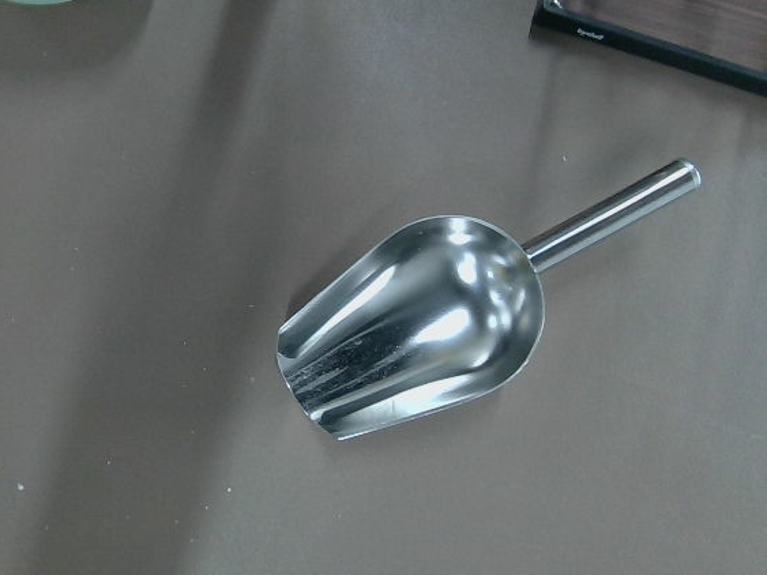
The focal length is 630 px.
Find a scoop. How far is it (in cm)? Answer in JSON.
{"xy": [420, 324], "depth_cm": 34.4}
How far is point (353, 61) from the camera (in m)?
0.371
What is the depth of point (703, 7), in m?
0.365
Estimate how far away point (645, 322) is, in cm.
37.0
